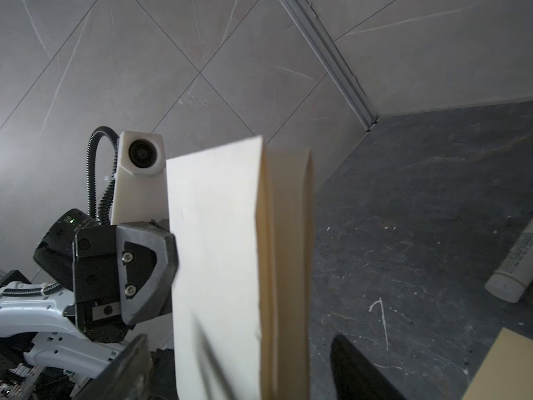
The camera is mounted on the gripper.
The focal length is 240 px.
- the white glue-stick tube at 518,275 fingertip range: 318 millimeters
